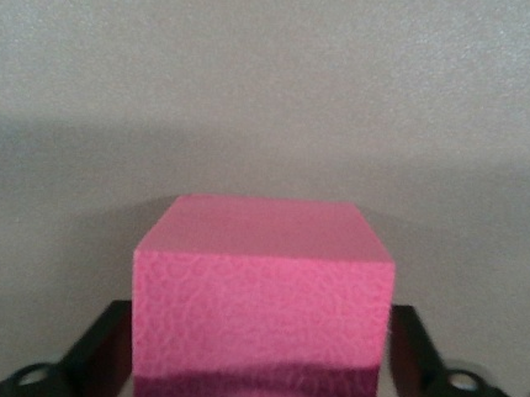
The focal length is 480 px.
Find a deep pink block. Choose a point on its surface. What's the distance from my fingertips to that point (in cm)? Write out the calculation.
Where the fingertips would meet: pixel (263, 333), depth: about 16.4 cm
Deep pink block: pixel (263, 295), depth: about 10.8 cm
Forward = object depth - fingertip depth = 10.8 - 16.4 = -5.6 cm
Right of the fingertips: about 0.3 cm
Down from the fingertips: about -3.0 cm
Distance = sqrt(forward^2 + right^2 + down^2) = sqrt((-5.6)^2 + 0.3^2 + (-3.0)^2) = 6.4 cm
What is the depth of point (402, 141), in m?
0.17
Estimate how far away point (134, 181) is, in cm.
16.1
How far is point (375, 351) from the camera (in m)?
0.11
